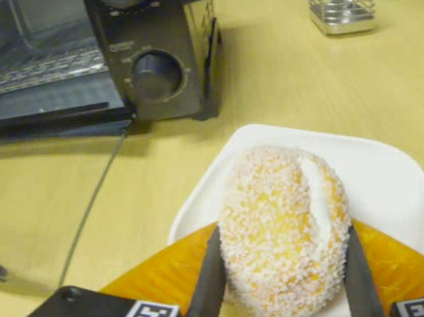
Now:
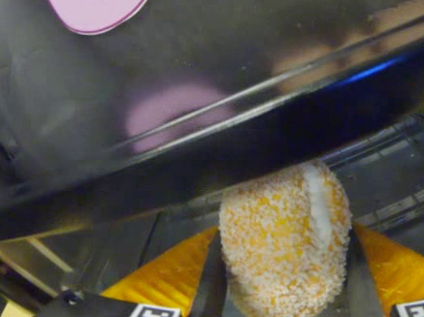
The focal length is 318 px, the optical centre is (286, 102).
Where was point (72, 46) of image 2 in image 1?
out of view
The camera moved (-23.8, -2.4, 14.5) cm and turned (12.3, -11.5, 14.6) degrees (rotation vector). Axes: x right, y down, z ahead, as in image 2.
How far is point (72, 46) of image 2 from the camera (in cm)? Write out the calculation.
Same point in image 1: out of view, so can't triangulate
Depth by eye ≈ 54.5 cm
